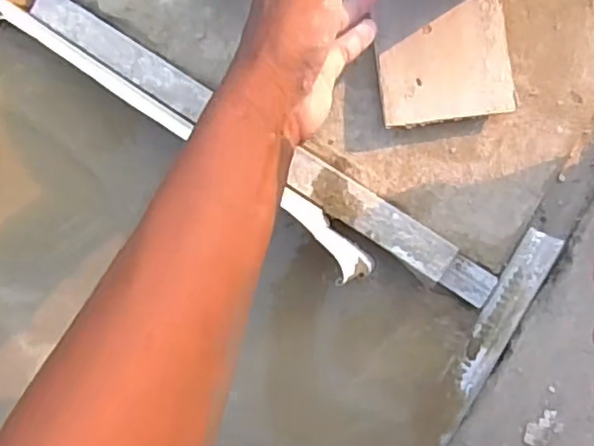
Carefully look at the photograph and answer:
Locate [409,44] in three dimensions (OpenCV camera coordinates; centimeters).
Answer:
(9.1, -14.4, 50.2)

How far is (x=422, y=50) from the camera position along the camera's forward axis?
19.70 inches

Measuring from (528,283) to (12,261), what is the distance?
0.44 metres

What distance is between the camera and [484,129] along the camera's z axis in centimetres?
50.6

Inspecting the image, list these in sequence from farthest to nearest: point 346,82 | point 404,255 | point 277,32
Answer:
point 346,82
point 404,255
point 277,32

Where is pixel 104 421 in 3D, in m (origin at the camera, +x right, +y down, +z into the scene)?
(-0.063, 0.066, 0.209)

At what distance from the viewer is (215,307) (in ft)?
0.82

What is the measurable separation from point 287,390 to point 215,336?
0.28 meters

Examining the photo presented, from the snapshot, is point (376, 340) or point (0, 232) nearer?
point (376, 340)

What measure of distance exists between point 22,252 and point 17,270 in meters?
0.02

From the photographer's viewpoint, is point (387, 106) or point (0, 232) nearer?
point (387, 106)

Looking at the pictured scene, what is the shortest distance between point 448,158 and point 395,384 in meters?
0.19

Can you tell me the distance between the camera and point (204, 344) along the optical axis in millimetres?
244

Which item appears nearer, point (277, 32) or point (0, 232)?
point (277, 32)

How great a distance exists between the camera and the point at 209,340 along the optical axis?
0.25 metres

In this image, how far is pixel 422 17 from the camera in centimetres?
50.3

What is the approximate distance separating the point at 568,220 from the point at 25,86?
486 mm

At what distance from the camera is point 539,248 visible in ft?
1.61

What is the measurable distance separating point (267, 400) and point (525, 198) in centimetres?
26.4

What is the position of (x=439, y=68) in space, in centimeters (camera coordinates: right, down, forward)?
(11.5, -12.4, 49.7)

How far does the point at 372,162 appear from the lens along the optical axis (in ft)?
1.69

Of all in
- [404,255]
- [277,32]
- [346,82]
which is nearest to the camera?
[277,32]

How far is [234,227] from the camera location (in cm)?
26.5
